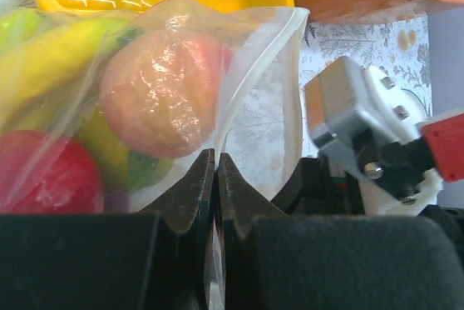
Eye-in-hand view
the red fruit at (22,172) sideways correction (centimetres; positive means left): 11
